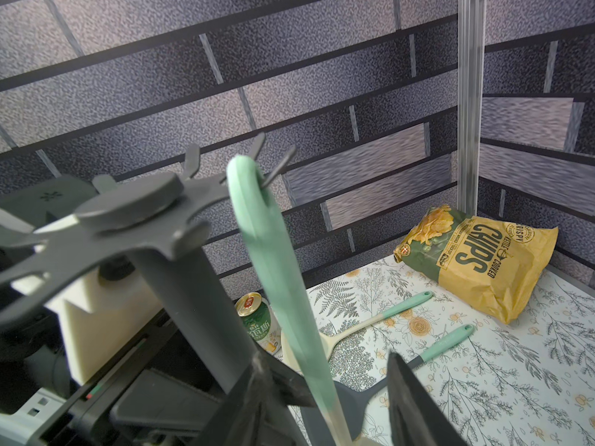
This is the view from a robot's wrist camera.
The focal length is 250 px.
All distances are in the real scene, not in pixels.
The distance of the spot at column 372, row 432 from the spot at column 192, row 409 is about 34 centimeters.
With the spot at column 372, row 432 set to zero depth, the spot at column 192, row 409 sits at -23 centimeters.
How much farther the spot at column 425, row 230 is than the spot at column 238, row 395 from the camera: 44 centimeters.
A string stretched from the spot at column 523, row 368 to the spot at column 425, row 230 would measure 27 centimeters.
